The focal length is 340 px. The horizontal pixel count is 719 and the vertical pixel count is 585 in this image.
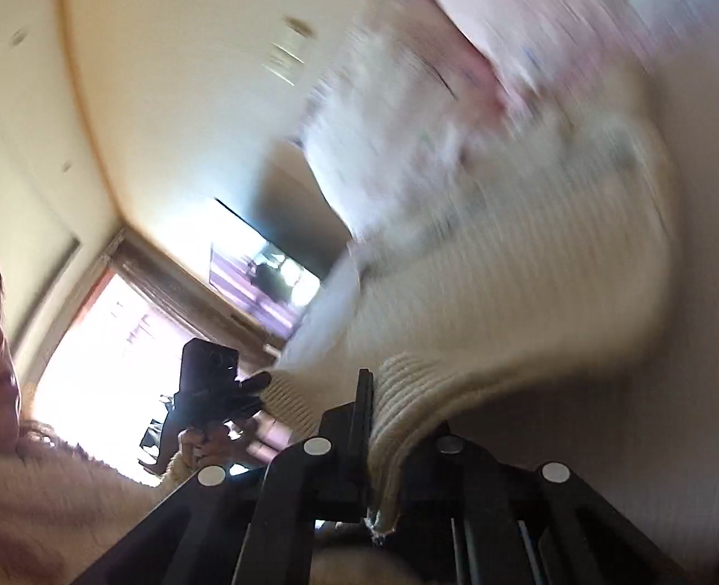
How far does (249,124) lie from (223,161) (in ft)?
1.002

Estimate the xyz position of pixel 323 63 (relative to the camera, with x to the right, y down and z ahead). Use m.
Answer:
(-0.092, -0.523, 0.657)

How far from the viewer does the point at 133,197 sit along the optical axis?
7.219ft

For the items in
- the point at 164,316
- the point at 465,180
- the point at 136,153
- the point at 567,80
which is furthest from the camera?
the point at 164,316

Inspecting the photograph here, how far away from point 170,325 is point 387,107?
3.556m

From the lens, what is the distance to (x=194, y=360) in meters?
0.411

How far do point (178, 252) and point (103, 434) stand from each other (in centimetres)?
241.4

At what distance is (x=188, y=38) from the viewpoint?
0.736 metres

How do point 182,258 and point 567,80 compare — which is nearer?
point 567,80

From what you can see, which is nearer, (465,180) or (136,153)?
(465,180)

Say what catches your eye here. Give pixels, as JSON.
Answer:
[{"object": "ribbed hem", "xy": [412, 392]}]

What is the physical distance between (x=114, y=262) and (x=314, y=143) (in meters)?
3.324

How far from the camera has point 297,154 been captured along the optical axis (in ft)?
3.181

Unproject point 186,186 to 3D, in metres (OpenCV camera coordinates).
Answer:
(-0.896, -0.536, 1.542)

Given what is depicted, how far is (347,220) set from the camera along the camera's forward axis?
0.780 metres

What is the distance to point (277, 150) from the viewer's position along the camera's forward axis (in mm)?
997

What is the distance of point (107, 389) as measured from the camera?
303.2cm

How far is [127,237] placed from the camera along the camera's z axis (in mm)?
2922
